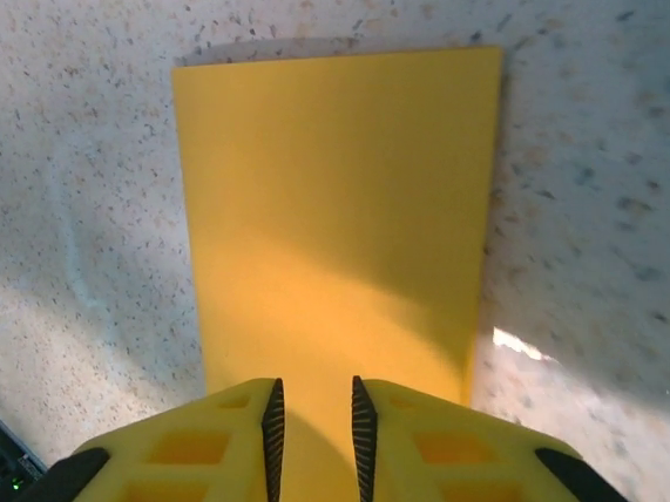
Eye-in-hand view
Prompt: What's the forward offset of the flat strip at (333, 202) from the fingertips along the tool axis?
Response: 3.9 cm in the pointing direction.

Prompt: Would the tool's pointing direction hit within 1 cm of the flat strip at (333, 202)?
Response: No.

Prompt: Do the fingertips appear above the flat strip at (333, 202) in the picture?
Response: No.

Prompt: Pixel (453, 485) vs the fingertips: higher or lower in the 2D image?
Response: Pixel (453, 485) is lower in the 2D image.

